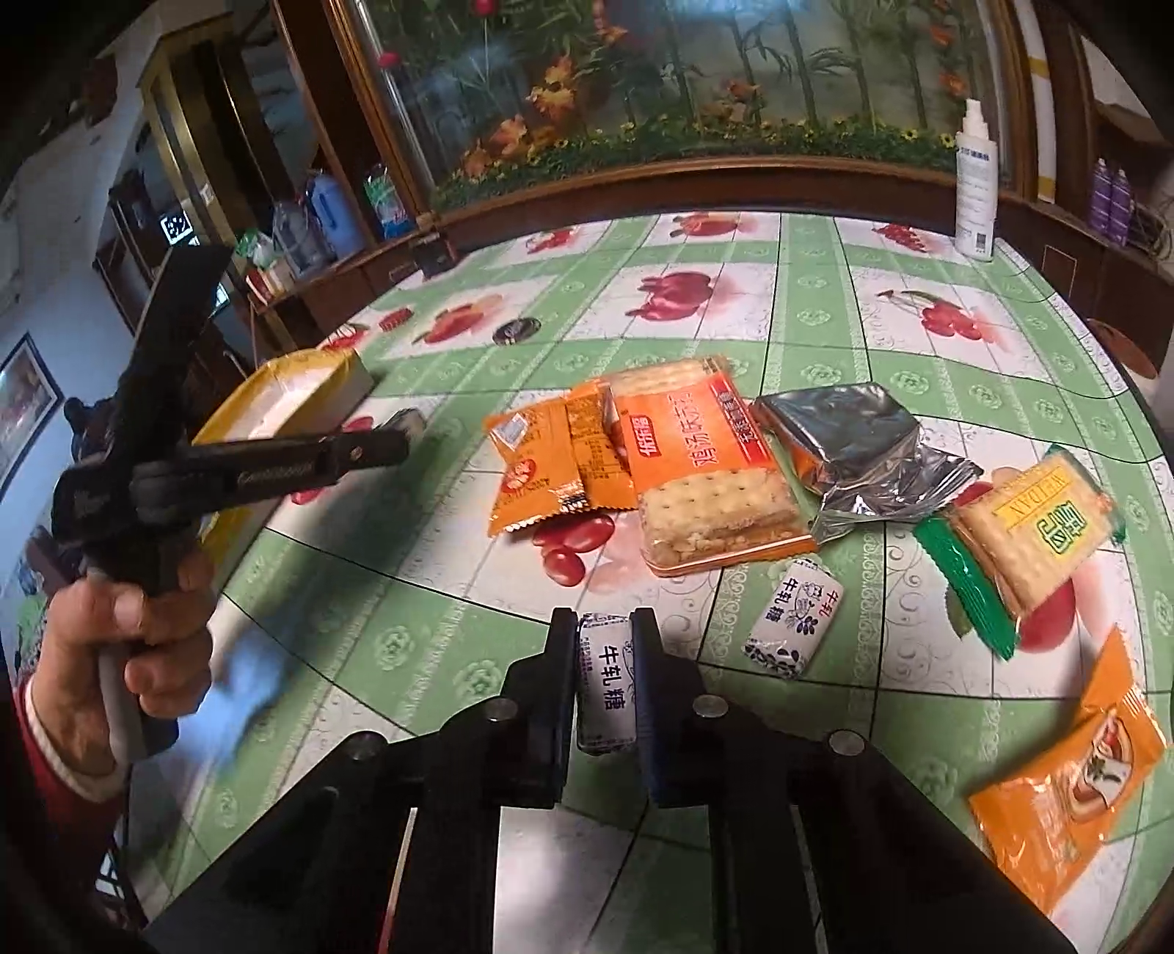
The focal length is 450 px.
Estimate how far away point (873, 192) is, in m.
0.74
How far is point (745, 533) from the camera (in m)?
0.15
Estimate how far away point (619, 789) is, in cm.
11.5
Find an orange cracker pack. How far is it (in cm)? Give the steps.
Position in the image: (711, 485)
Edges: (632, 479), (769, 450)
Apparent size = √((769 - 632)² + (479 - 450)²) = 140 px
Actual size ≈ 5.3 cm
Distance = focal length × actual size / apparent size = 450 × 5.3 / 140 = 17.0 cm
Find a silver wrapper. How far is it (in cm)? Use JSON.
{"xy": [858, 452], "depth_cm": 14.2}
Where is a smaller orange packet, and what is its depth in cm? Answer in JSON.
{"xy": [540, 485], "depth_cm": 17.9}
